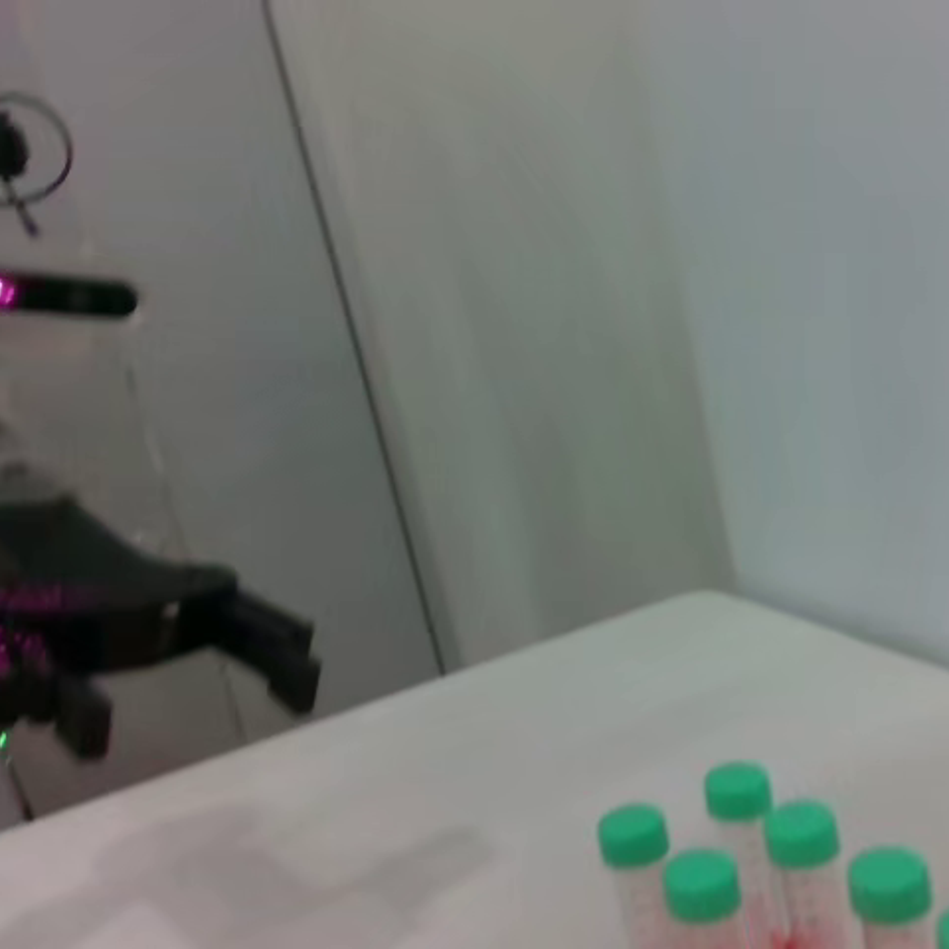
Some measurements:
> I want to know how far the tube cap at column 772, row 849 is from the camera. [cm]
About 38.6 cm.
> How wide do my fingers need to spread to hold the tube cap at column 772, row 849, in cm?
2.3 cm, roughly.
